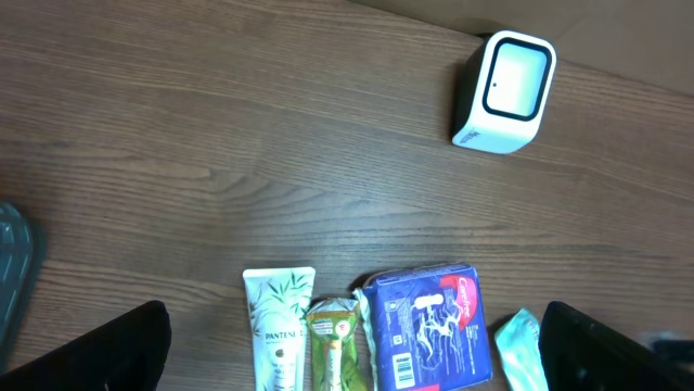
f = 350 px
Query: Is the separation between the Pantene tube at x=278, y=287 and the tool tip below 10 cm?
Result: no
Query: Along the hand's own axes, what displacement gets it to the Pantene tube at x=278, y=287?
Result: left by 7.5 cm; down by 18.1 cm; forward by 22.5 cm
